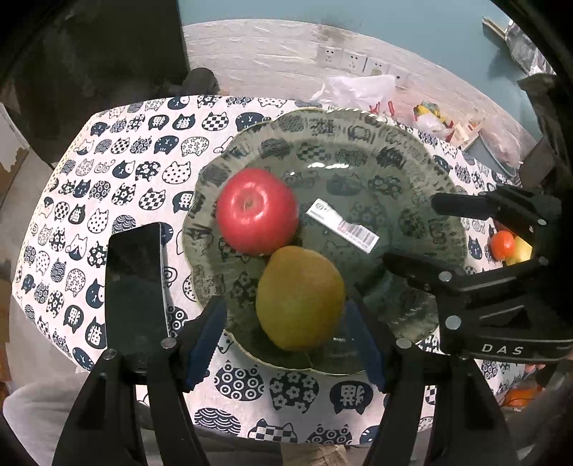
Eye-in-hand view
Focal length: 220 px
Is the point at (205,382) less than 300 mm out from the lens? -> yes
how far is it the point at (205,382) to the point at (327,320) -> approximately 120 mm
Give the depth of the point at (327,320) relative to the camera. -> approximately 125 mm
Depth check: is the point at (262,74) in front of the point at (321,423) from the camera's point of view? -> no
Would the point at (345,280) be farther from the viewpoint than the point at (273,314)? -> yes
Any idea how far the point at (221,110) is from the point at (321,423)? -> approximately 389 mm
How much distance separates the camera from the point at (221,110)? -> approximately 269 mm
